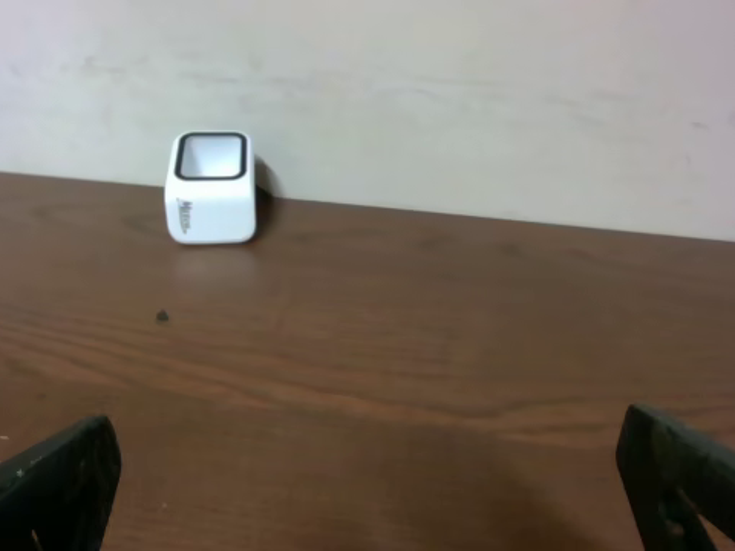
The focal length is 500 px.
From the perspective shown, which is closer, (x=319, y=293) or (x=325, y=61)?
(x=319, y=293)

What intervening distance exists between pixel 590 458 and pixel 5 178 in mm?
734

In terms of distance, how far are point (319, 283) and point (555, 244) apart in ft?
0.89

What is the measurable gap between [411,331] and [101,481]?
0.33 meters

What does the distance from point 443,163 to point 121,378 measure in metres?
0.39

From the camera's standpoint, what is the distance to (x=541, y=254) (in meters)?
0.53

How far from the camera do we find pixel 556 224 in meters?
0.59

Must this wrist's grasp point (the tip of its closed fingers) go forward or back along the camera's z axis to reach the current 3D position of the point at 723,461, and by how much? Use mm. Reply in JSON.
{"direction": "back", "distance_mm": 25}

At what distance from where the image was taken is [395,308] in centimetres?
43.2

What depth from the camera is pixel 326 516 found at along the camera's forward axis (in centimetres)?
26.3

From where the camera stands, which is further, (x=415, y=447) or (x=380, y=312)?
(x=380, y=312)

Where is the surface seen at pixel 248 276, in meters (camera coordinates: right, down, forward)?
(-0.111, 0.001, 0.463)

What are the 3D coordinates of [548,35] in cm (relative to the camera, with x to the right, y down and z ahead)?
(17.5, -23.2, 47.9)

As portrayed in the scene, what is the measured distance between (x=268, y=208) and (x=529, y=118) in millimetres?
308

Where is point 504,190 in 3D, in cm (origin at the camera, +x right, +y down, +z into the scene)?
(15.5, -9.6, 56.5)

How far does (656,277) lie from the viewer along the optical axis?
49.9 centimetres

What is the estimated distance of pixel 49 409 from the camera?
12.30 inches

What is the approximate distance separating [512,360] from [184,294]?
280 mm

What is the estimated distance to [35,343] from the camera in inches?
14.40

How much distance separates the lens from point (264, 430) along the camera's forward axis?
310 millimetres

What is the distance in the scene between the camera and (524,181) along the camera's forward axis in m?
0.56

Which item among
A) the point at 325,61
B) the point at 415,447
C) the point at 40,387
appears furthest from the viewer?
the point at 325,61

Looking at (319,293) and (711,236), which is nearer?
(319,293)

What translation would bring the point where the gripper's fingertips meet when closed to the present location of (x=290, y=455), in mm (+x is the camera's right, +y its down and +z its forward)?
(-44, 72, 200)

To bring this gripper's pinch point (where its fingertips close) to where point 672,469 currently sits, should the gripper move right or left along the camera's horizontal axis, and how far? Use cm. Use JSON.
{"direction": "right", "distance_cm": 5.0}

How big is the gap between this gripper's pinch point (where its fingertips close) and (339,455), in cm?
21.5

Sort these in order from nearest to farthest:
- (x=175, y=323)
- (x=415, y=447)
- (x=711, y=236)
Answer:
1. (x=415, y=447)
2. (x=175, y=323)
3. (x=711, y=236)
